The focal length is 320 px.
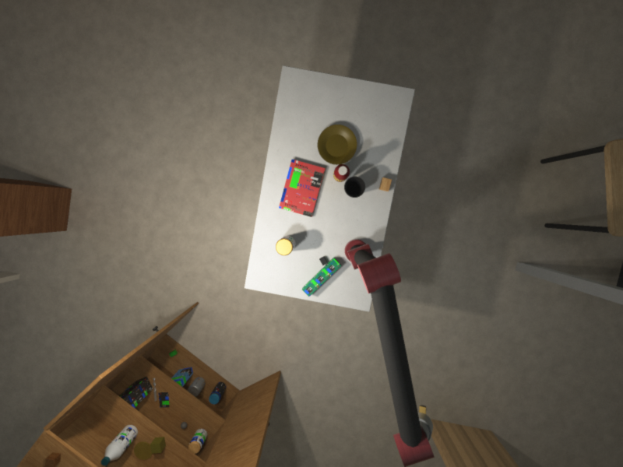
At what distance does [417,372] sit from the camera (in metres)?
2.024

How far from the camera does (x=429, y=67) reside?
6.171 feet

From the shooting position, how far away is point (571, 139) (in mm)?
1887

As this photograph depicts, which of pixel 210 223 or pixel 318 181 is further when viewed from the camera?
pixel 210 223

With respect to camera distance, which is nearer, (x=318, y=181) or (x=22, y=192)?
(x=318, y=181)

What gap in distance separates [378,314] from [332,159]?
2.386ft

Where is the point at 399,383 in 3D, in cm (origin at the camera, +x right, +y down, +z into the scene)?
(21.0, 35.6, 76.6)

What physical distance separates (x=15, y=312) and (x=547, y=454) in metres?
3.508

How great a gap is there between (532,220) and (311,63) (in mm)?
1612

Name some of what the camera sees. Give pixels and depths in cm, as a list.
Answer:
- book (301, 187): 128.9 cm
- plate (336, 144): 128.6 cm
- box (321, 276): 129.4 cm
- cup (354, 187): 129.7 cm

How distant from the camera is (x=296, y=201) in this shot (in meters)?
1.294

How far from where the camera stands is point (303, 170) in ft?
4.213

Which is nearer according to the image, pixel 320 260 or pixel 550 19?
pixel 320 260

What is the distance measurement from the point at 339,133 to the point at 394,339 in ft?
2.754

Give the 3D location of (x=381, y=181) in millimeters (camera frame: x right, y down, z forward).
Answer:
(278, -206, 1285)

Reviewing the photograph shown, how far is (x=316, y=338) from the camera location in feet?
6.652

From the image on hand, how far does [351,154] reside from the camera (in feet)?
4.179

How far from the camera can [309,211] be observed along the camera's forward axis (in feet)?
4.251
